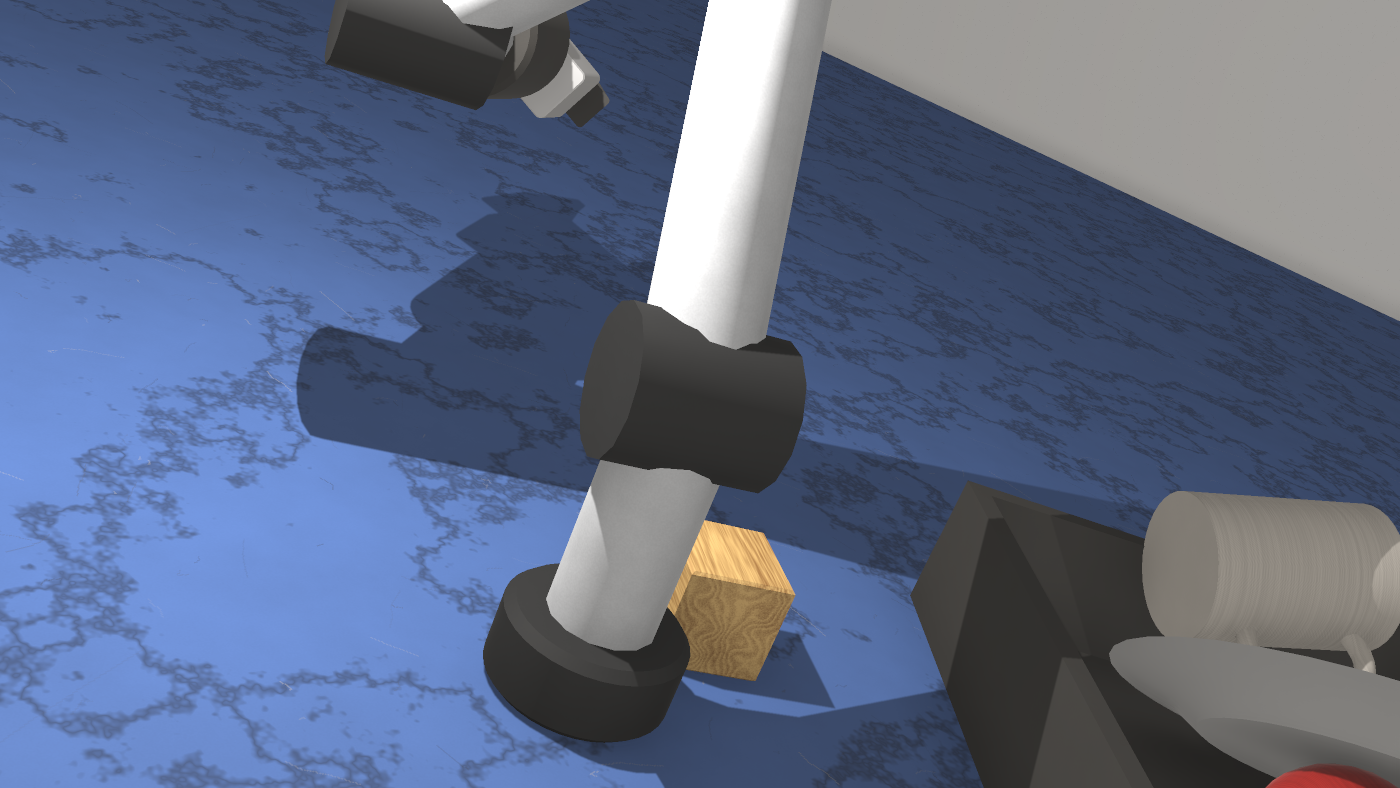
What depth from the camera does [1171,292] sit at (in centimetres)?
197.1

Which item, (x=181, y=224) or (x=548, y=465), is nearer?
(x=548, y=465)

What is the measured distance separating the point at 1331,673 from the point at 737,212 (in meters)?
0.292

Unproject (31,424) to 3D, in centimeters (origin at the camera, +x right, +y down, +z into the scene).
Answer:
(-28.6, 1.3, 58.9)

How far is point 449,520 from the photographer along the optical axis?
647mm

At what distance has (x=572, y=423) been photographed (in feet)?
2.615

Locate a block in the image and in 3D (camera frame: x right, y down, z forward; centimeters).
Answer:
[731,601], at (1.4, 9.0, 59.4)

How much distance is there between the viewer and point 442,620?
1.875 ft

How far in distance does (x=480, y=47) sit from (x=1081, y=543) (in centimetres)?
40.9

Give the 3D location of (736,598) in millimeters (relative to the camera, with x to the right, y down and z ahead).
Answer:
(16, 88, 594)

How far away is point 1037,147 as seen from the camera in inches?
116.27

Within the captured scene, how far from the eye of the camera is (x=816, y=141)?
2006mm

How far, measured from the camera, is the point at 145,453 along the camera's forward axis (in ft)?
1.974

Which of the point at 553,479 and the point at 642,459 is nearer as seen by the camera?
the point at 642,459

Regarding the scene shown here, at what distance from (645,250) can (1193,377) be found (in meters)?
0.696

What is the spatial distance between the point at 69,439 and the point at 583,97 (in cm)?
33.6

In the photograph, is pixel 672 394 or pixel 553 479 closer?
pixel 672 394

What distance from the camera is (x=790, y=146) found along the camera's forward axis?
0.513 m
